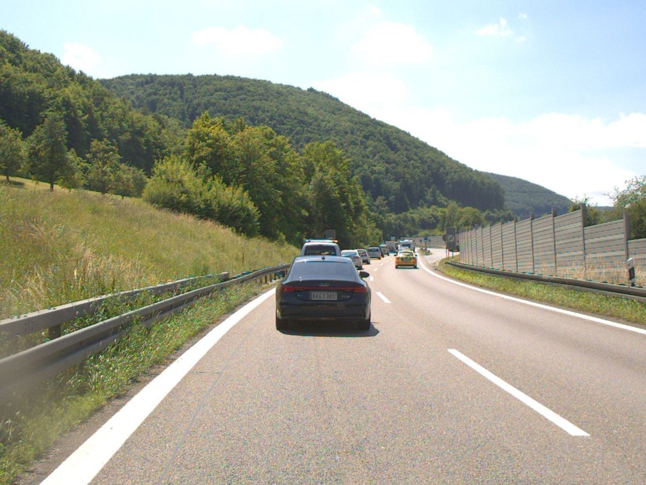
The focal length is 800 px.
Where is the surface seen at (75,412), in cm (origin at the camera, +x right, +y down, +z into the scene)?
(-215, 140, 688)

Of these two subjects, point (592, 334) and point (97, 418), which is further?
point (592, 334)

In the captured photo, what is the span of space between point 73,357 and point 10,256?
9.79 m

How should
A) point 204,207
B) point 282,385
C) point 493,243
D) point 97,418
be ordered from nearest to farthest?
1. point 97,418
2. point 282,385
3. point 493,243
4. point 204,207

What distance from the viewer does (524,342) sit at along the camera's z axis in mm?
13825

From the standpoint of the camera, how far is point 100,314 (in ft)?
31.0

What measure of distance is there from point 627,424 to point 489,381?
96.8 inches

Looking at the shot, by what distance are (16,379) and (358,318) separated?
892 cm

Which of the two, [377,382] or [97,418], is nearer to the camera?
[97,418]

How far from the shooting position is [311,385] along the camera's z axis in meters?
9.18

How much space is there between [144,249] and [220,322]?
18755mm

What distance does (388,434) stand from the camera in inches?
265

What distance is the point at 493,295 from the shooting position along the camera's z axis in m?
27.9

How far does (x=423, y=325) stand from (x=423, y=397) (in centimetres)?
845

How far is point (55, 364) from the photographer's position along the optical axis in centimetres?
723

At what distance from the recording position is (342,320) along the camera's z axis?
14.9 metres

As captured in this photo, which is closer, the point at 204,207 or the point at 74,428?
the point at 74,428

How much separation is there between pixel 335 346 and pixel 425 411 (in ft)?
17.8

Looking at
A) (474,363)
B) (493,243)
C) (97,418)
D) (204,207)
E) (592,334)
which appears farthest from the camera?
(204,207)

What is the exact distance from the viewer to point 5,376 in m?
5.95

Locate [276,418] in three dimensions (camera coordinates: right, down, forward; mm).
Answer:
(-420, 1540, 7308)

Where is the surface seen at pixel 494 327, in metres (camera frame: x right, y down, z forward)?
(3.64, 1.72, 17.07)

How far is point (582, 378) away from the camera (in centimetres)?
1004
